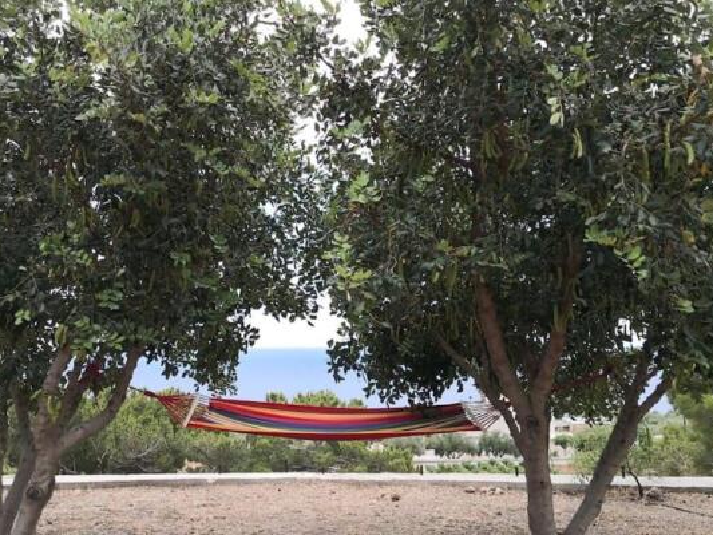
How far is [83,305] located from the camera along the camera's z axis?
2721mm

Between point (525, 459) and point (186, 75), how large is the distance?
214 centimetres

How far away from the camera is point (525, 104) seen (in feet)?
8.59

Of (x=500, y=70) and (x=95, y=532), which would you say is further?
(x=95, y=532)

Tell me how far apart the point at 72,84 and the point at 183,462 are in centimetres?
599

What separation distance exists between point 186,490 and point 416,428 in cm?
258

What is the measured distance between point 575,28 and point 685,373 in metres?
1.25

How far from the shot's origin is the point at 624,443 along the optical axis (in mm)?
3271

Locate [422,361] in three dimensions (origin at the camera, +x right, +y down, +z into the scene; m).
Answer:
(0.33, 0.48, 3.87)

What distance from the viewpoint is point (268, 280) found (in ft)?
11.2

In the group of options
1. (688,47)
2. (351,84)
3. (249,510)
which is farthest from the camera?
(249,510)

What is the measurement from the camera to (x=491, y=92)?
2.66 m

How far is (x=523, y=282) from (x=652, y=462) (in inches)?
200

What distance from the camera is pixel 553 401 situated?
394cm

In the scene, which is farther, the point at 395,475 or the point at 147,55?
the point at 395,475

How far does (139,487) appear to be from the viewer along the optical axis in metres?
6.26

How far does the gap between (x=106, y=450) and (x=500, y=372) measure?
5415 mm

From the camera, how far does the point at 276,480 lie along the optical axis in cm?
648

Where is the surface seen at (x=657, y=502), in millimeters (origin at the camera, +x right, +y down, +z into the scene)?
(2217, 1730, 5614)

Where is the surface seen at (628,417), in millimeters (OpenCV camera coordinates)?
(1176, 652, 3297)

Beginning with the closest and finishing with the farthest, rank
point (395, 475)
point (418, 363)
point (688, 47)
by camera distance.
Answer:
point (688, 47), point (418, 363), point (395, 475)

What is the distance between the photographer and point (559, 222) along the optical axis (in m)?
2.83

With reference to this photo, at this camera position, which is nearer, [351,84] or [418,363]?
[351,84]
